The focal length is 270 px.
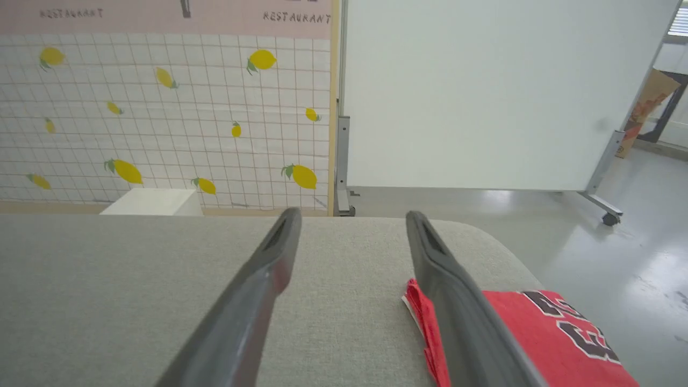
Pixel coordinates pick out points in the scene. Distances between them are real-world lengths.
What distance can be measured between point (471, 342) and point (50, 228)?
552 mm

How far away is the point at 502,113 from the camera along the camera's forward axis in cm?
100.5

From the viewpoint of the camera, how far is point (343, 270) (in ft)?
1.059

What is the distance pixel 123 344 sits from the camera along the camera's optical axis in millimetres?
223

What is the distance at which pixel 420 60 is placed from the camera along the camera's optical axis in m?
0.912

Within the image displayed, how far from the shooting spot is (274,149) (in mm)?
862

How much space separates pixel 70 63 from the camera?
2.340 ft

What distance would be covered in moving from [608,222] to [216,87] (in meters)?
1.531

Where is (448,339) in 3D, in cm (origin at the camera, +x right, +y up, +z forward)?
(2.8, -3.9, 7.0)

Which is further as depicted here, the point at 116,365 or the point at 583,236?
the point at 583,236

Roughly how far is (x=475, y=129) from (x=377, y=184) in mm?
439

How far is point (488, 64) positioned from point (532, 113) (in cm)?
27.8

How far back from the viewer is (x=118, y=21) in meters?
0.674

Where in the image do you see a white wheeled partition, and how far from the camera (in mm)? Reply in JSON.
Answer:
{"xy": [483, 97], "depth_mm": 976}

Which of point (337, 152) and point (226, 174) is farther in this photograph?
point (337, 152)

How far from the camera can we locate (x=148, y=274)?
11.66 inches

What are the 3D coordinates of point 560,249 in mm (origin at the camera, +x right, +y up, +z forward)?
(755, -199, 911)

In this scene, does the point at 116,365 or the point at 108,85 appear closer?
the point at 116,365
